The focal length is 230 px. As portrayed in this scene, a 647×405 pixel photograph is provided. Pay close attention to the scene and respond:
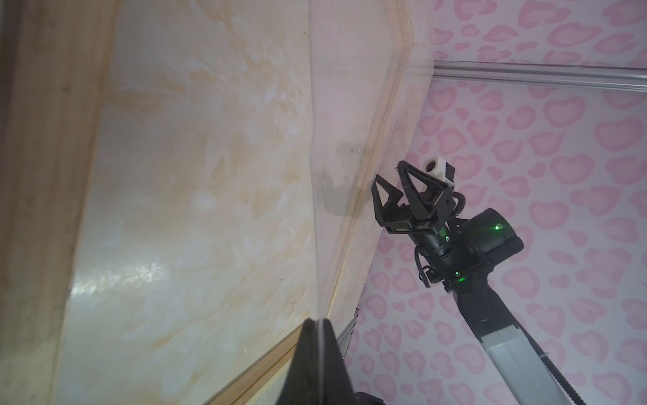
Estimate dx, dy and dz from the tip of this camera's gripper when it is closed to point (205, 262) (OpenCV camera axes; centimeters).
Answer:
(-7.2, -1.3, 5.6)

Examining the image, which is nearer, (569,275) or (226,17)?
(226,17)

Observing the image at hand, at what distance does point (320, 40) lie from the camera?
0.598 ft

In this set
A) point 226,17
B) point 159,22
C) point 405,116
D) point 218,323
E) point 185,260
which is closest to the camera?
point 159,22

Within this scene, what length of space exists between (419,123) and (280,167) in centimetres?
64.0

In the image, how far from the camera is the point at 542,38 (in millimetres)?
470

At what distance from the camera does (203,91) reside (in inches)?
4.58

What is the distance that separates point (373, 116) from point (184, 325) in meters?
0.316

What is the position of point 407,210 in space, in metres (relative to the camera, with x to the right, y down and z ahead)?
(0.150, 0.013, 0.368)

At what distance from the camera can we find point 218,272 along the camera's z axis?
0.532 feet

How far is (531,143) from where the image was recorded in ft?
1.855

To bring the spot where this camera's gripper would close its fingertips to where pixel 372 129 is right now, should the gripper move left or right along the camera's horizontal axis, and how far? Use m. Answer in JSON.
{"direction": "right", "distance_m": 0.087}

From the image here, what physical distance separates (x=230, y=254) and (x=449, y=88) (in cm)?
74.3

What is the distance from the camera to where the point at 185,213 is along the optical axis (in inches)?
5.02

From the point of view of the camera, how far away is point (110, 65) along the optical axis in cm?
8.5

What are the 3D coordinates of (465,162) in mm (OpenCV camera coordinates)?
(421, -104, 630)

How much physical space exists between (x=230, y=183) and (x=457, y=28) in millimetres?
627

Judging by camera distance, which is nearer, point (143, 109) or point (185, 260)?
point (143, 109)

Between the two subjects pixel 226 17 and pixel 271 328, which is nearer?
pixel 226 17

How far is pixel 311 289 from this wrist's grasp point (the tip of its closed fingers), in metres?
0.237

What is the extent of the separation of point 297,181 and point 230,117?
0.297 ft

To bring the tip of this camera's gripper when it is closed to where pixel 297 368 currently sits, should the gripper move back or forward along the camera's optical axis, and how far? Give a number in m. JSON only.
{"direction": "back", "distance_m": 0.027}

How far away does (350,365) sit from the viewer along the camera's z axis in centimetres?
76.4

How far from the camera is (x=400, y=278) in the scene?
69.8 centimetres

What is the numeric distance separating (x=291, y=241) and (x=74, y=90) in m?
0.185

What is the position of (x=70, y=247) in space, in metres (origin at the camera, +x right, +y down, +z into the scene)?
(-0.097, 0.017, 0.090)

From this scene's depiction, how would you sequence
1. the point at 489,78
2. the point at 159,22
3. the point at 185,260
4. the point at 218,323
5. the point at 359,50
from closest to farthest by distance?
the point at 159,22, the point at 185,260, the point at 218,323, the point at 359,50, the point at 489,78
